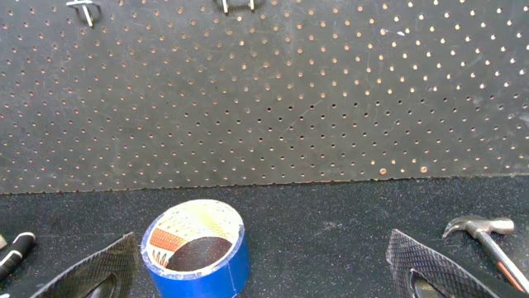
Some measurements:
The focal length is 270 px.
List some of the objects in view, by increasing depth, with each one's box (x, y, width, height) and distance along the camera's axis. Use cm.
blue tape roll: [141, 199, 109, 99], 22.9 cm
claw hammer: [442, 215, 87, 78], 26.8 cm
black pegboard: [0, 0, 529, 193], 33.3 cm

